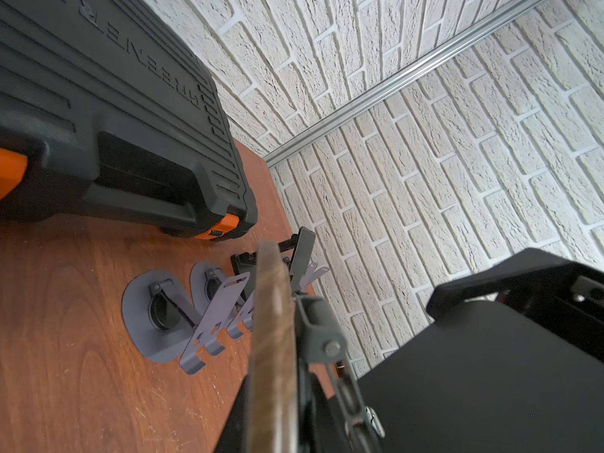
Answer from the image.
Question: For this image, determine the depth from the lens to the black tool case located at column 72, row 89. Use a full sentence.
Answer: The camera's distance to the black tool case located at column 72, row 89 comes out to 167 millimeters.

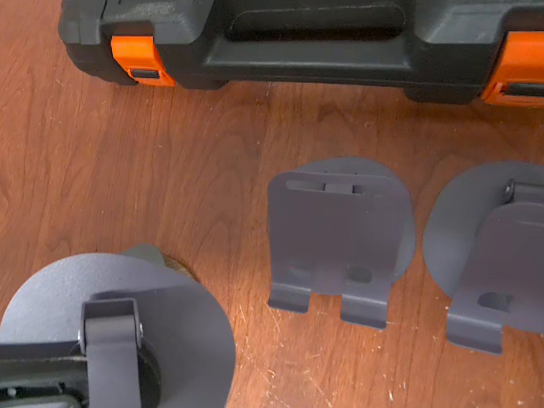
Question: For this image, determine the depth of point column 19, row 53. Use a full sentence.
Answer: The camera's distance to point column 19, row 53 comes out to 380 millimeters.

